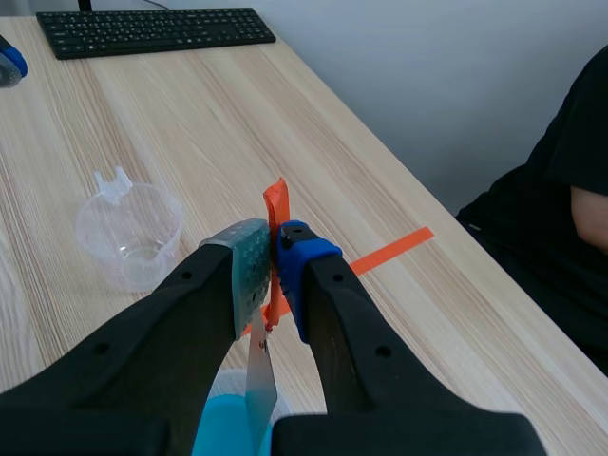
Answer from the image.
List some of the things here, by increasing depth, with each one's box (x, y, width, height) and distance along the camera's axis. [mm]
cup of blue liquid: [192, 370, 98, 86], 321 mm
clear plastic cup: [75, 167, 108, 125], 416 mm
orange tape strip: [242, 227, 191, 108], 499 mm
black keyboard: [36, 8, 240, 52], 612 mm

